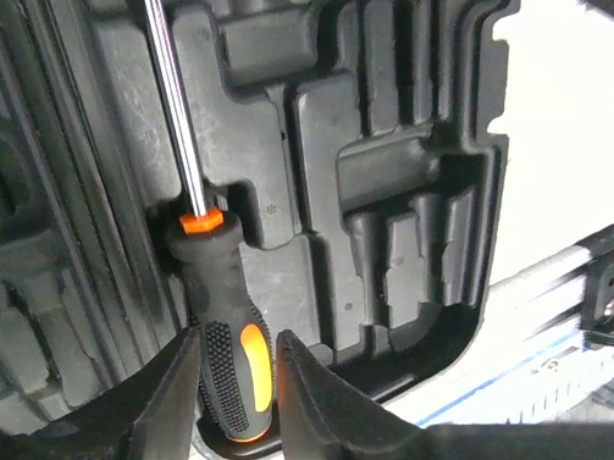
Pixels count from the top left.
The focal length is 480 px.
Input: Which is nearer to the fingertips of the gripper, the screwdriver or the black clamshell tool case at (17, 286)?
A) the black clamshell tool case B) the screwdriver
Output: B
